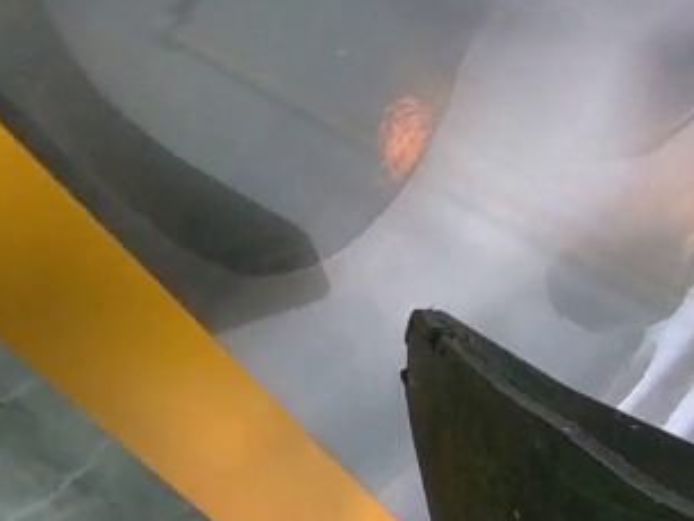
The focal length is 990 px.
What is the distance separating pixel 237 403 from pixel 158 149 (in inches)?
2.04

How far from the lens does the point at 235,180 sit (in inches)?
7.51

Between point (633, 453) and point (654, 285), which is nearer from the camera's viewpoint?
point (633, 453)

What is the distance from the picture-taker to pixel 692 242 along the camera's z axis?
0.816 ft

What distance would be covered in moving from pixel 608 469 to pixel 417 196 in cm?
12.4

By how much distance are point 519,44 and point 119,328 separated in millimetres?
111

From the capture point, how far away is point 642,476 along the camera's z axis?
91 mm

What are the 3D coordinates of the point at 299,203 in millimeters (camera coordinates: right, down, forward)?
(-10, -11, 199)

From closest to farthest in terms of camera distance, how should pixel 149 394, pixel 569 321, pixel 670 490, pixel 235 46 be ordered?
1. pixel 670 490
2. pixel 149 394
3. pixel 235 46
4. pixel 569 321

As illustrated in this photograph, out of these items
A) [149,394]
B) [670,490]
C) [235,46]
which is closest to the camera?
[670,490]

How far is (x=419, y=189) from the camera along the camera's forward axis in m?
0.212

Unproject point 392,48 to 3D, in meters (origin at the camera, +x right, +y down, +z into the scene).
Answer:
(0.008, -0.042, 0.198)

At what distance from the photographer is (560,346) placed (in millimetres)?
242

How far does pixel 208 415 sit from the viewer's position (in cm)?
15.7

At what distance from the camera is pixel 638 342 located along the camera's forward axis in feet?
0.829

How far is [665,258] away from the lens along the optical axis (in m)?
0.247

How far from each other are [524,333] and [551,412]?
13.1cm

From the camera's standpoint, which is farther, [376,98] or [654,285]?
[654,285]

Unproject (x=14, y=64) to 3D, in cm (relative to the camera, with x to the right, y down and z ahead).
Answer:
(-5.7, -3.4, 16.3)

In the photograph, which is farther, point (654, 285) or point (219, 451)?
point (654, 285)

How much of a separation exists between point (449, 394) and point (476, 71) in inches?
3.81

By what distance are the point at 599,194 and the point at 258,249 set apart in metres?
0.081

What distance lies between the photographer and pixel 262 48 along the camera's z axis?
186 millimetres
